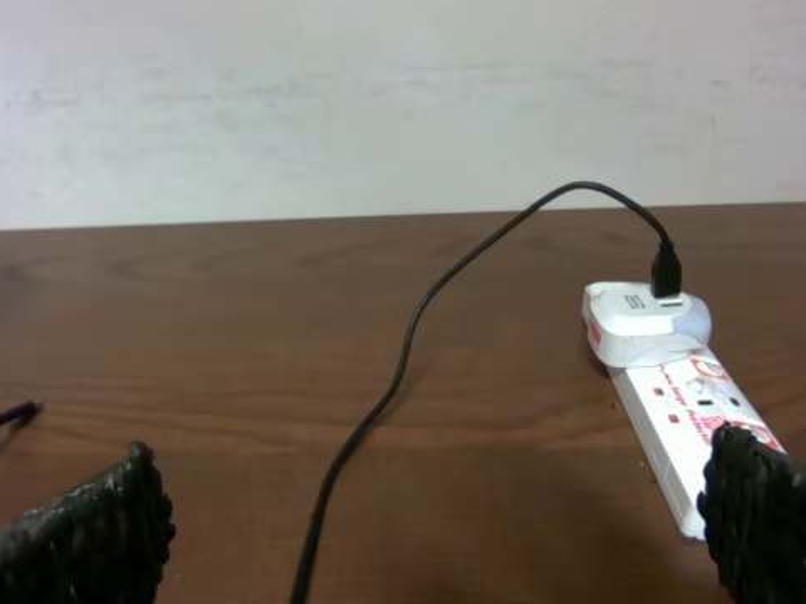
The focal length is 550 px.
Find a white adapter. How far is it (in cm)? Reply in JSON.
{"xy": [648, 334], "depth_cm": 32.0}
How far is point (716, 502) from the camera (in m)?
0.094
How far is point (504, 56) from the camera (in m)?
0.535
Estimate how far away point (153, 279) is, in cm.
52.1
